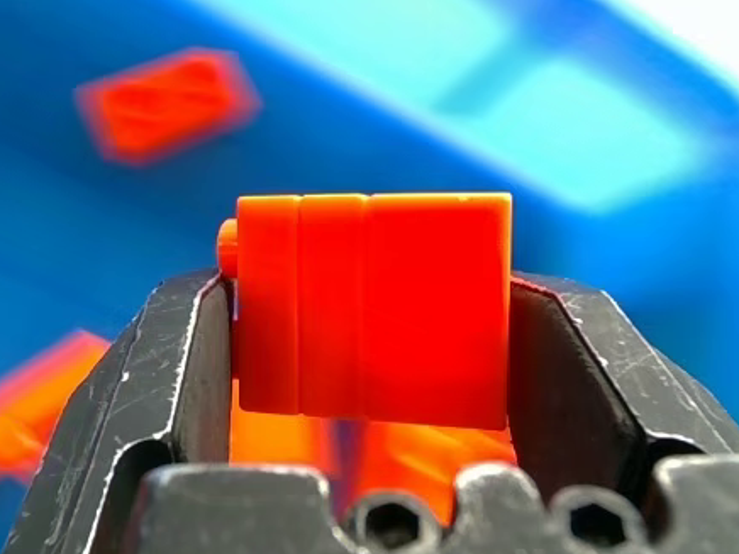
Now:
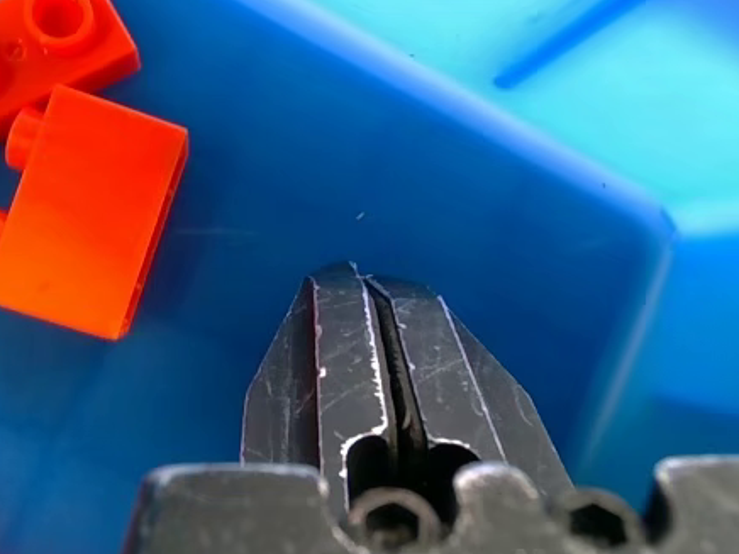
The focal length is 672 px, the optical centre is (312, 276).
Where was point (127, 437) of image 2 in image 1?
[149, 262]
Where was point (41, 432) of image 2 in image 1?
[91, 264]
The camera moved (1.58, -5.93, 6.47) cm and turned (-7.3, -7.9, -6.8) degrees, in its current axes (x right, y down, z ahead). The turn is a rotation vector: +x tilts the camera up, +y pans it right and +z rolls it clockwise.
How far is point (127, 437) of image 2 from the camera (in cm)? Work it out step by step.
Same point in image 1: (149, 262)
Lens distortion: small
Without the rotation = (149, 262) rotated by (7.3, 7.9, 6.8) degrees = (251, 163)
Disparity in y = 163 - 437 = -274 px
Pixels from centre = 163 - 276 = -113 px
Depth = (focal length · move down - pixels from centre · move ahead) / disparity = (672 · (-5.93) - (-113) · 6.47) / (-274) = (-3984.96 - (-731.11)) / (-274) = -3253.85 / (-274) = 11.9 cm
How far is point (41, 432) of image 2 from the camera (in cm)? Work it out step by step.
Same point in image 1: (91, 264)
Lens distortion: small
Without the rotation = (91, 264) rotated by (7.3, 7.9, 6.8) degrees = (196, 159)
Disparity in y = 159 - 432 = -273 px
Pixels from centre = 159 - 276 = -117 px
Depth = (focal length · move down - pixels from centre · move ahead) / disparity = (672 · (-5.93) - (-117) · 6.47) / (-273) = (-3984.96 - (-756.99)) / (-273) = -3227.97 / (-273) = 11.8 cm
